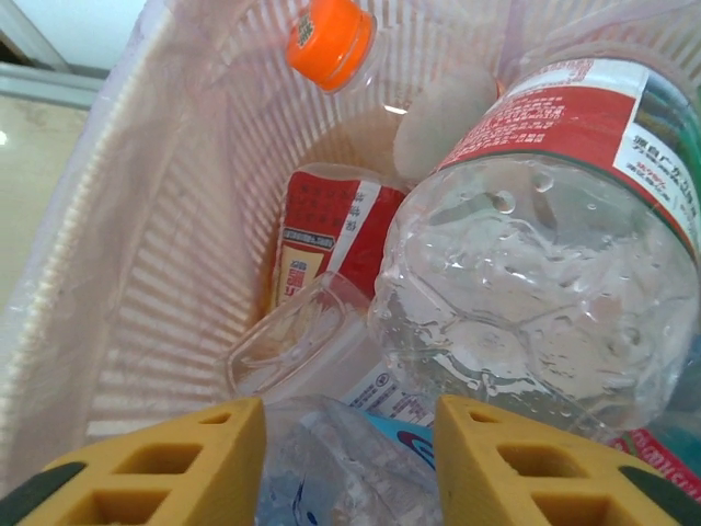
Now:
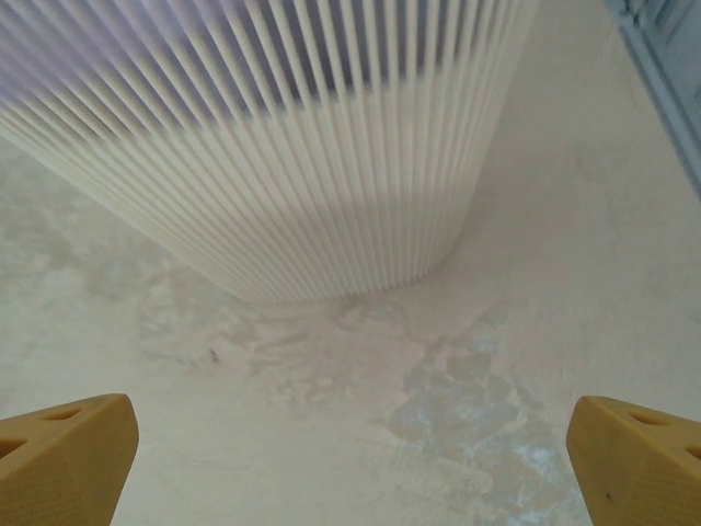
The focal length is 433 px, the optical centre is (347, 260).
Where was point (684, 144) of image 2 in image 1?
out of view
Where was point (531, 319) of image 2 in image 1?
out of view
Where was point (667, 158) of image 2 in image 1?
out of view
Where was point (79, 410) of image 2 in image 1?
on the gripper
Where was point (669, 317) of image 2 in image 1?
out of view
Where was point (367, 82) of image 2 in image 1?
out of view
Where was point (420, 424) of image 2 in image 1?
out of view
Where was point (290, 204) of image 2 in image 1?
out of view
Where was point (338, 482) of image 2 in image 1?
out of view
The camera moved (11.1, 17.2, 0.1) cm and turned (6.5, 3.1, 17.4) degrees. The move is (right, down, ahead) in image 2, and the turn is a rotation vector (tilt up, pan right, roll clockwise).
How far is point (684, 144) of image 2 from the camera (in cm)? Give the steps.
In image 1: out of view, so can't triangulate
Depth by eye ~ 35.1 cm
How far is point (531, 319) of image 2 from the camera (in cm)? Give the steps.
In image 1: out of view, so can't triangulate
Depth by eye ~ 29.4 cm
